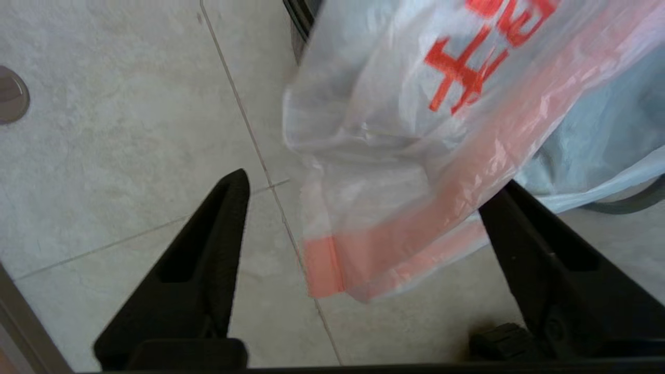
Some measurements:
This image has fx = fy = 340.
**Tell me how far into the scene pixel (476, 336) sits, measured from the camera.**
50.2 cm

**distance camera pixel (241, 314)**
43.2 cm

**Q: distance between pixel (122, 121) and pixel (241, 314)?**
26.7 cm

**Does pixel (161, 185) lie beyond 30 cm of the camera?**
yes

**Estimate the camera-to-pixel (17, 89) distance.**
35.0 cm

